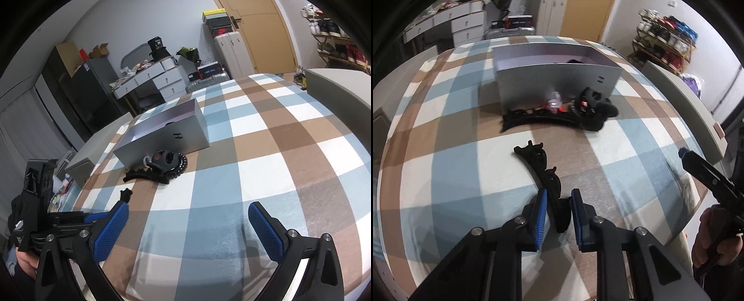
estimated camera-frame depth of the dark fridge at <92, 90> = 1.565 m
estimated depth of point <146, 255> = 0.139 m
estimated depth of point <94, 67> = 1.373 m
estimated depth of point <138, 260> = 0.137 m
